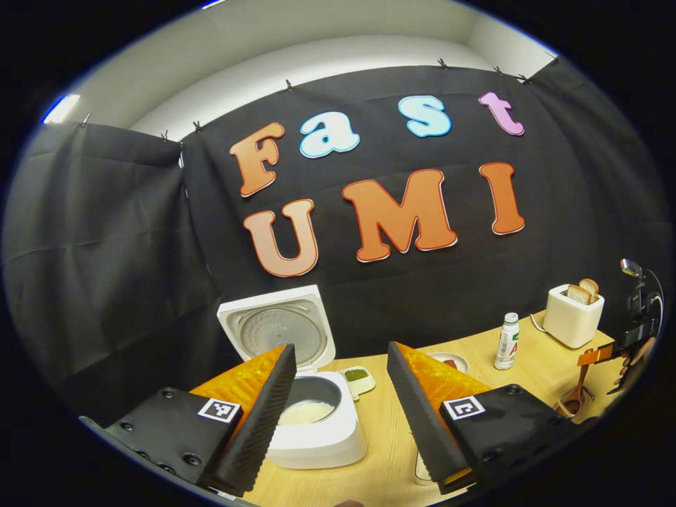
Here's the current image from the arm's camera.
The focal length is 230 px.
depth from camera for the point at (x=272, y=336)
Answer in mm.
465 mm or so.
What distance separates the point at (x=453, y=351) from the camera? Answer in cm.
Its depth is about 63.2 cm.
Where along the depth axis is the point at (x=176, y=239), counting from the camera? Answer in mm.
I'd say 806 mm.
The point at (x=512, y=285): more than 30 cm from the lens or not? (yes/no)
yes
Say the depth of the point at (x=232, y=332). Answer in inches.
It's roughly 17.4 in from the lens.
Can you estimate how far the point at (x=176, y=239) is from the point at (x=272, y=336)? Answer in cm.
I get 71.4 cm.
